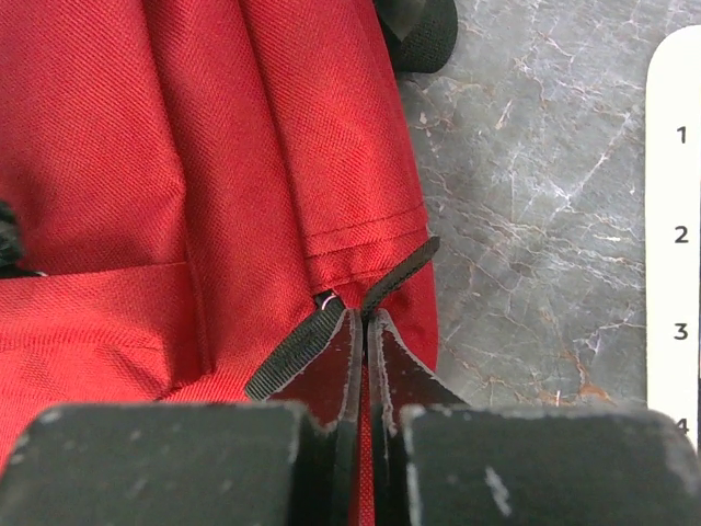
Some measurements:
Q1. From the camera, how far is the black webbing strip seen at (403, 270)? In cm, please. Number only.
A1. 13.9

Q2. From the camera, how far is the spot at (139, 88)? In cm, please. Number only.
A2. 13.3

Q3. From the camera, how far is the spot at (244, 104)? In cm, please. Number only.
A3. 14.0

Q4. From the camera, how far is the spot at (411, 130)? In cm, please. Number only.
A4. 20.6

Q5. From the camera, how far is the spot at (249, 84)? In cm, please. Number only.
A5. 14.1

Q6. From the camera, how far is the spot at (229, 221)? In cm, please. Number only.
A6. 14.1

